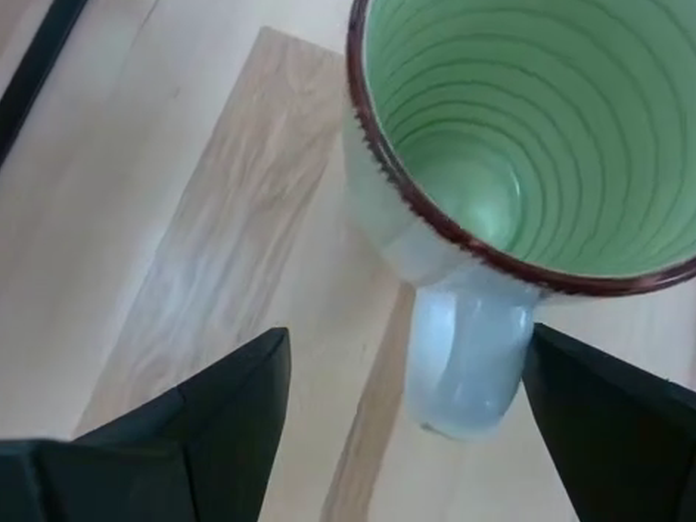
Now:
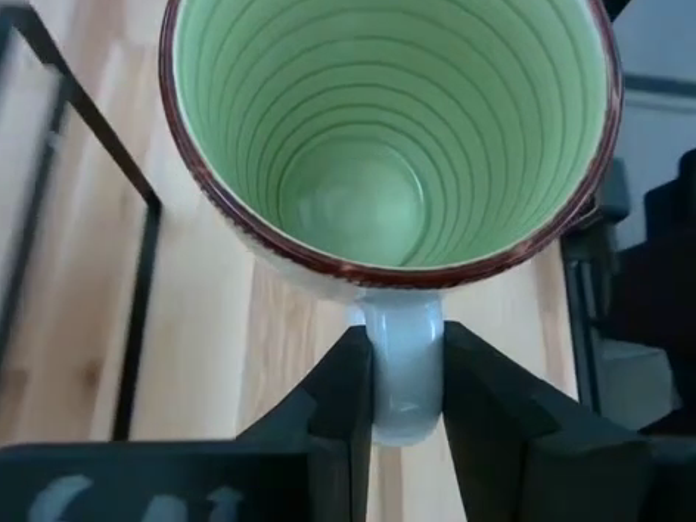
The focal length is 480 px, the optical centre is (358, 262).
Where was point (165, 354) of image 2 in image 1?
[31, 201]
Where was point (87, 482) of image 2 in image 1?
on the gripper
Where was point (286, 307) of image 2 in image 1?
[258, 189]
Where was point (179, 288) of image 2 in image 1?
[91, 100]
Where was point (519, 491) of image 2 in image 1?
on the gripper
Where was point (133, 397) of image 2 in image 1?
out of view
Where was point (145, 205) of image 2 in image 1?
out of view
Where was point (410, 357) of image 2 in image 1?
moved
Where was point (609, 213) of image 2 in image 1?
out of view
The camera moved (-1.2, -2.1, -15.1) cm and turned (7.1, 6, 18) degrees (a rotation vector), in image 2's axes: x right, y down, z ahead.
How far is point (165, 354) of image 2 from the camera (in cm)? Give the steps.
Match in image 1: (31, 201)
Lens distortion: small
Without the rotation = (31, 201) rotated by (-7.1, -6, -18) degrees = (-44, 379)
Parallax in x = -44 − 165 = -209 px
Pixels from centre = -44 − 358 = -402 px
Depth = (focal length × move right − pixels from centre × move ahead) ÷ parallax = (480 × (-1.2) − (-402) × (-15.1)) ÷ (-209) = (-576 − 6070.2) ÷ (-209) = -6646.2 ÷ (-209) = 31.8 cm
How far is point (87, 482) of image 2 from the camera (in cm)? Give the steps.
Match in image 1: it moves with the camera, so can't triangulate
Depth ≈ 3.6 cm
